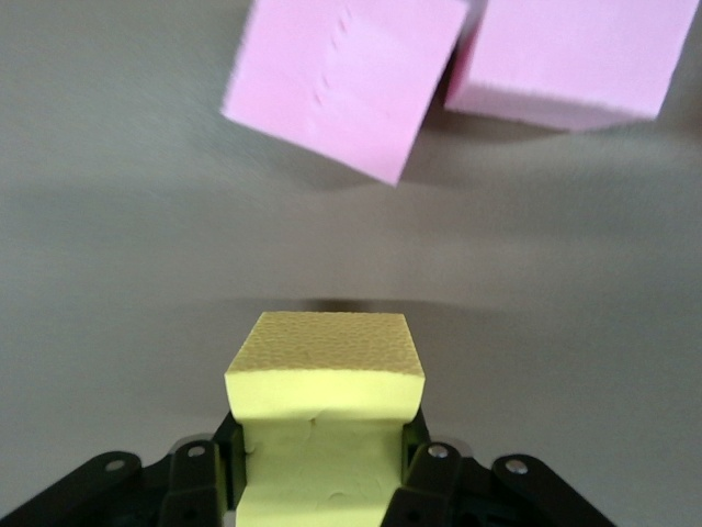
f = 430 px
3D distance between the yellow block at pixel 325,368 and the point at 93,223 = 16 cm
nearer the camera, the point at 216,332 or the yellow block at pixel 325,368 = the yellow block at pixel 325,368
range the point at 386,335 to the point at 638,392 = 15 cm
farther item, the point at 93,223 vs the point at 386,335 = the point at 93,223
